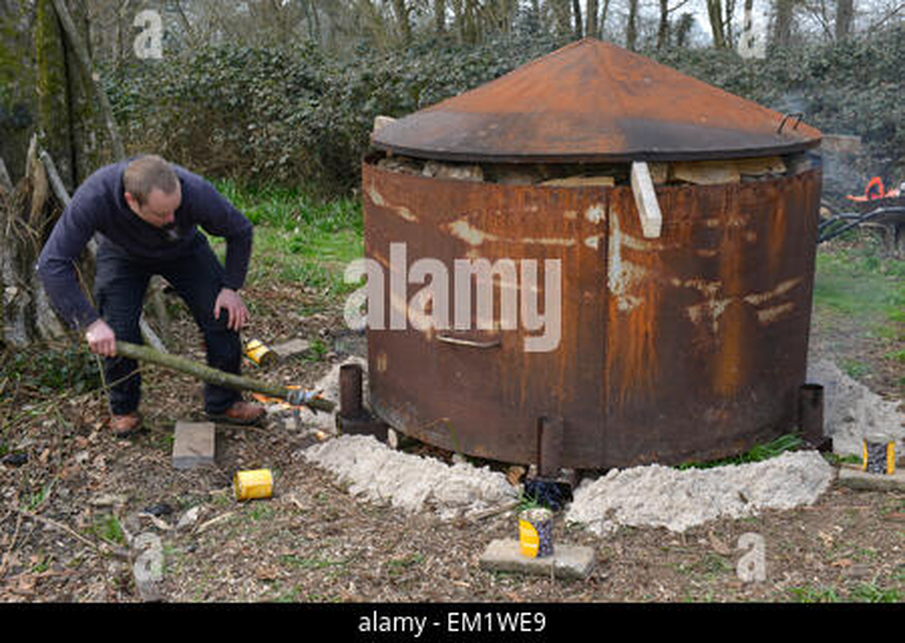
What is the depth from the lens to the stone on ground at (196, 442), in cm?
430.9
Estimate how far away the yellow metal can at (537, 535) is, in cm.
325.2
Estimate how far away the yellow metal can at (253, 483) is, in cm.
392.2
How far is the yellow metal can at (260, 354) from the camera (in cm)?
557.8
